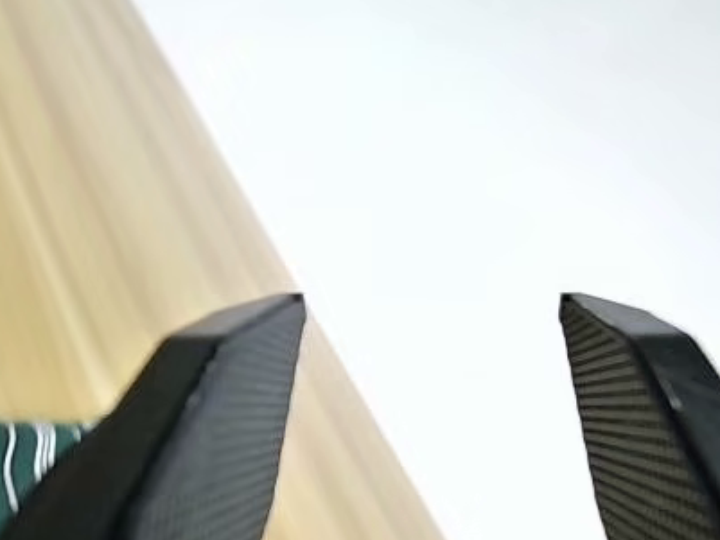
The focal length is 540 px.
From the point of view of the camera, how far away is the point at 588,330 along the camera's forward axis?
0.084 m

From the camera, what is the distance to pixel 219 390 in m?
0.066

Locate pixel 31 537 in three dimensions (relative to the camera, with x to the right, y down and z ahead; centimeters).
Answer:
(-3.1, 2.5, 5.2)

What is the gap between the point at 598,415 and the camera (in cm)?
8.2

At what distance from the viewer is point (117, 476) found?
0.056 m

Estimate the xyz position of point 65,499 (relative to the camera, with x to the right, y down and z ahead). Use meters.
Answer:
(-0.029, 0.023, 0.055)

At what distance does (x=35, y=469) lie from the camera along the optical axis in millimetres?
234

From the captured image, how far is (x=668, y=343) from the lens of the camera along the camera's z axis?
0.225 feet

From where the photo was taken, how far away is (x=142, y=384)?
0.215ft

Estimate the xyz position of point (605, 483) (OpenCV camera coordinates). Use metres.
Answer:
(0.036, 0.031, 0.079)

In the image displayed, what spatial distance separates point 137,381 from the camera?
0.066 metres

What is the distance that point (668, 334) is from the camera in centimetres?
7.1
